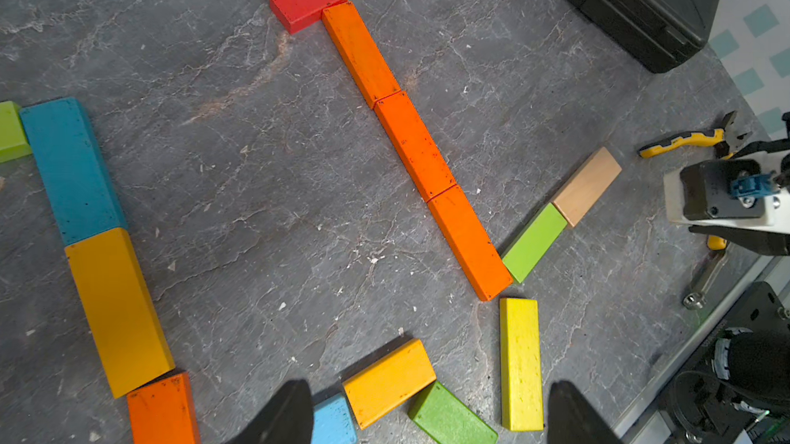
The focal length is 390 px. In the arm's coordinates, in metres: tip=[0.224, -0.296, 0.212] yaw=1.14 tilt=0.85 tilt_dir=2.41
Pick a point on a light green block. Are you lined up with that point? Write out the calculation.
Light green block: at (546, 228)
Going straight down, the gripper lands at: (337, 354)
Gap right in the picture ~ 0.174 m
Gap up in the picture ~ 0.094 m
Picture right, in the arm's axes = (cos(yaw), sin(yaw)) = (cos(1.14), sin(1.14)) = (0.418, 0.909)
Picture up, in the arm's axes = (-sin(yaw), cos(yaw)) = (-0.909, 0.418)
Move = gap right * picture right + gap up * picture up = 0.174 * (0.418, 0.909) + 0.094 * (-0.909, 0.418) = (-0.013, 0.197) m
New position = tip + move = (0.224, -0.296) + (-0.013, 0.197) = (0.211, -0.099) m
Distance to move = sqrt((-0.013)**2 + 0.197**2) = 0.197 m
Lined up (within 0.02 m)? 0.197 >= 0.02, so no
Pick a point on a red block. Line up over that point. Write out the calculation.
Red block: at (297, 4)
Going straight down, the gripper lands at: (337, 354)
Gap right in the picture ~ -0.052 m
Gap up in the picture ~ 0.258 m
Picture right, in the arm's axes = (cos(yaw), sin(yaw)) = (cos(1.14), sin(1.14)) = (0.418, 0.909)
Picture up, in the arm's axes = (-sin(yaw), cos(yaw)) = (-0.909, 0.418)
Move = gap right * picture right + gap up * picture up = -0.052 * (0.418, 0.909) + 0.258 * (-0.909, 0.418) = (-0.256, 0.061) m
New position = tip + move = (0.224, -0.296) + (-0.256, 0.061) = (-0.032, -0.235) m
Distance to move = sqrt((-0.256)**2 + 0.061**2) = 0.263 m
Lined up already (within 0.02 m)? 0.263 >= 0.02, so no
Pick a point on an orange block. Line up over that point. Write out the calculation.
Orange block: at (462, 228)
Going straight down, the gripper lands at: (337, 354)
Gap right in the picture ~ 0.092 m
Gap up in the picture ~ 0.089 m
Picture right, in the arm's axes = (cos(yaw), sin(yaw)) = (cos(1.14), sin(1.14)) = (0.418, 0.909)
Picture up, in the arm's axes = (-sin(yaw), cos(yaw)) = (-0.909, 0.418)
Move = gap right * picture right + gap up * picture up = 0.092 * (0.418, 0.909) + 0.089 * (-0.909, 0.418) = (-0.042, 0.121) m
New position = tip + move = (0.224, -0.296) + (-0.042, 0.121) = (0.182, -0.175) m
Distance to move = sqrt((-0.042)**2 + 0.121**2) = 0.128 m
Lined up already (within 0.02 m)? 0.128 >= 0.02, so no
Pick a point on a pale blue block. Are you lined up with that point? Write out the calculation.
Pale blue block: at (74, 175)
Going straight down, the gripper lands at: (337, 354)
Gap right in the picture ~ -0.170 m
Gap up in the picture ~ 0.102 m
Picture right, in the arm's axes = (cos(yaw), sin(yaw)) = (cos(1.14), sin(1.14)) = (0.418, 0.909)
Picture up, in the arm's axes = (-sin(yaw), cos(yaw)) = (-0.909, 0.418)
Move = gap right * picture right + gap up * picture up = -0.170 * (0.418, 0.909) + 0.102 * (-0.909, 0.418) = (-0.164, -0.112) m
New position = tip + move = (0.224, -0.296) + (-0.164, -0.112) = (0.060, -0.408) m
Distance to move = sqrt((-0.164)**2 + (-0.112)**2) = 0.199 m
Lined up (within 0.02 m)? 0.199 >= 0.02, so no
